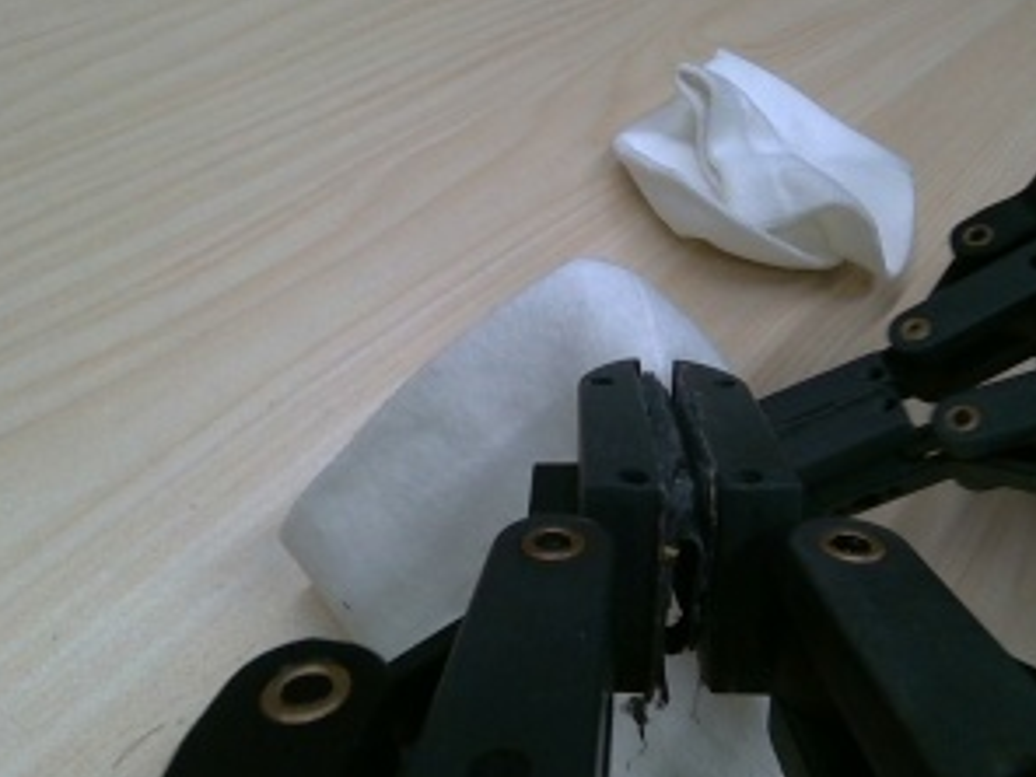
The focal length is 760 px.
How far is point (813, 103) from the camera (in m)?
0.265
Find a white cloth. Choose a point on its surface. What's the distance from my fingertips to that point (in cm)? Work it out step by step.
Where the fingertips would meet: at (656, 439), depth ≈ 11.4 cm
White cloth: at (764, 180), depth ≈ 22.1 cm
Ahead = object depth - fingertip depth = 22.1 - 11.4 = 10.7 cm
Right of the fingertips ≈ 4.1 cm
Down from the fingertips ≈ -6.8 cm
Distance = √(ahead² + right² + down²) = √(10.7² + 4.1² + (-6.8)²) = 13.3 cm
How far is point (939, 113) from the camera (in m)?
0.306
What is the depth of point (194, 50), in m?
0.239
